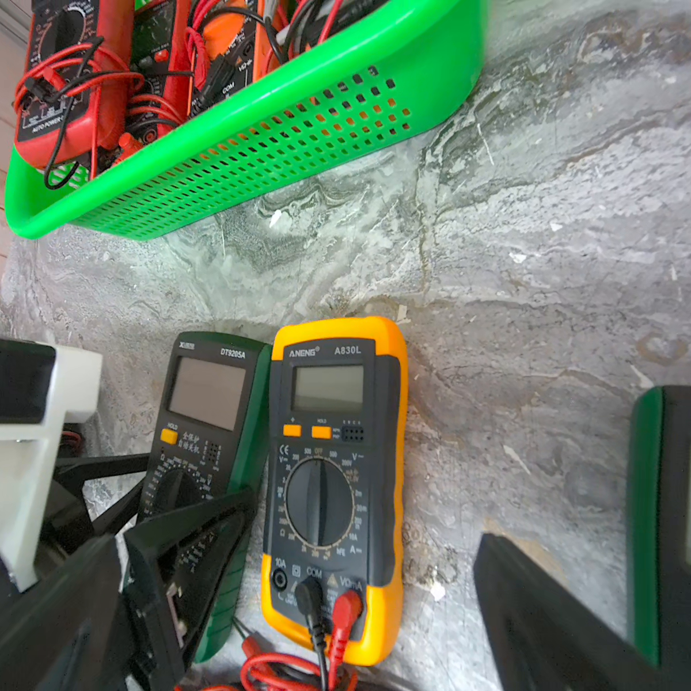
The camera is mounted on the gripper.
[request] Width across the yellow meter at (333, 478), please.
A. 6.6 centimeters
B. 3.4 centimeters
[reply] A.
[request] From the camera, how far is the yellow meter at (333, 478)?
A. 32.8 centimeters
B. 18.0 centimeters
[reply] B.
